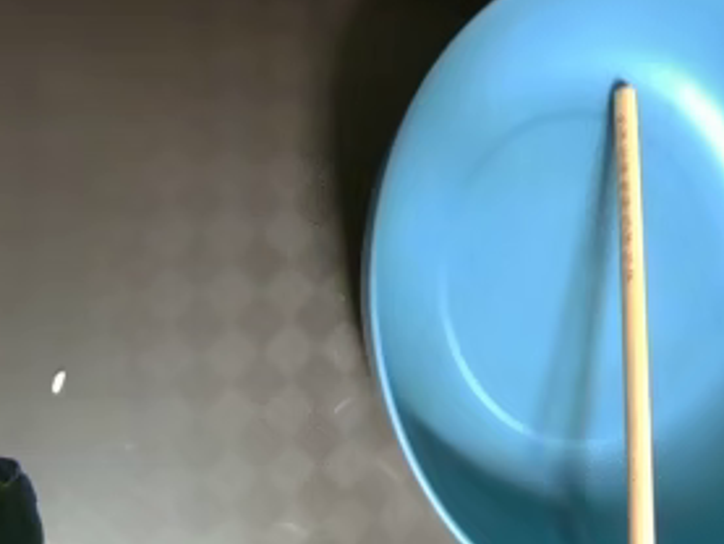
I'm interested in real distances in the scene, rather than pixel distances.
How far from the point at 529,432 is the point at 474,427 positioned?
22mm

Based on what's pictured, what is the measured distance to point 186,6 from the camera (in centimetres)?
25.0

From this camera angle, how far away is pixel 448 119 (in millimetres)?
257

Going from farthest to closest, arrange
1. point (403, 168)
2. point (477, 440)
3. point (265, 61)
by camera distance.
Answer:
1. point (477, 440)
2. point (265, 61)
3. point (403, 168)

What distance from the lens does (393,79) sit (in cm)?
27.3

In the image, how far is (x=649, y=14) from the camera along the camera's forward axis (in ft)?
0.901

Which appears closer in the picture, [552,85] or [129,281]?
[129,281]

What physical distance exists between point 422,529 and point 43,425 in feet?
0.392

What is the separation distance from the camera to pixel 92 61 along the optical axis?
0.791ft

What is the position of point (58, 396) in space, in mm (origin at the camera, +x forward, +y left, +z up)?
(240, 82, -33)

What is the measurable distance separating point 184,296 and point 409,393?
7.2cm

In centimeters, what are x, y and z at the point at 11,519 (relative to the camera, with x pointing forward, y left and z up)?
(9.8, 3.8, -2.7)

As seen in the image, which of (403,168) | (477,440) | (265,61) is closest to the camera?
(403,168)

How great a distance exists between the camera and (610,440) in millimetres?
300

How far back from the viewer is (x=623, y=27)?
10.91 inches

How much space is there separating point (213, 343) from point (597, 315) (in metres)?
0.134

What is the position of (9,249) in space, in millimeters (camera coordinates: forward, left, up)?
(235, 94, 6)

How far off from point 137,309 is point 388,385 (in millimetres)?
77

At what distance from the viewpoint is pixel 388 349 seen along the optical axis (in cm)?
24.4

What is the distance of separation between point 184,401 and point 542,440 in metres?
0.120

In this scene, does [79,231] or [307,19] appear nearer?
[79,231]

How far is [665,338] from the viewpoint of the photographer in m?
0.309
